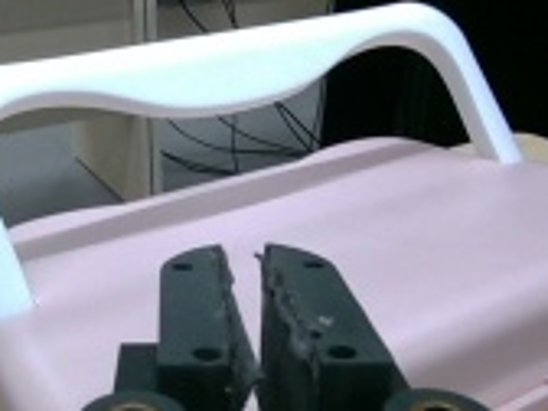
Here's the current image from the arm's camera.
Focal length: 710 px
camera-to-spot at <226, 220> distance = 22 centimeters
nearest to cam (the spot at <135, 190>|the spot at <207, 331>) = The spot at <207, 331>
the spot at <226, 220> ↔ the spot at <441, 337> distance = 8 centimeters
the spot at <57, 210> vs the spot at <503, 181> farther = The spot at <57, 210>
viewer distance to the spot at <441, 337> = 17 centimeters
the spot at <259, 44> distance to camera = 23 centimeters
